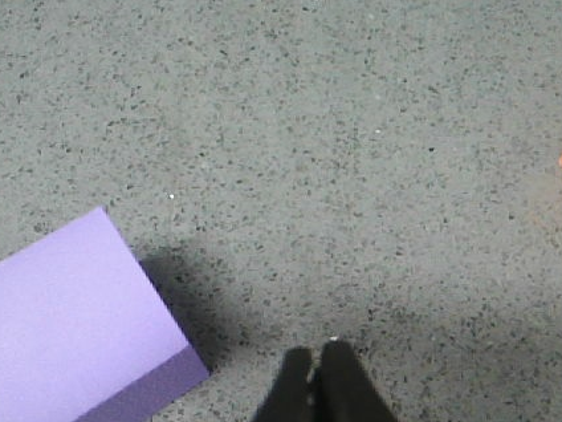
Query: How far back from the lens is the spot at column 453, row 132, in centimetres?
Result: 31.1
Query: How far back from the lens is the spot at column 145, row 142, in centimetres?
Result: 30.9
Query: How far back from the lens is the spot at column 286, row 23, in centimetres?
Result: 33.6
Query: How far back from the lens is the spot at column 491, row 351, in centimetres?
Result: 27.1
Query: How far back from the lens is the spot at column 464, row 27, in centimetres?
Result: 33.5
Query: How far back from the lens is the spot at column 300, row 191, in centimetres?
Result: 29.9
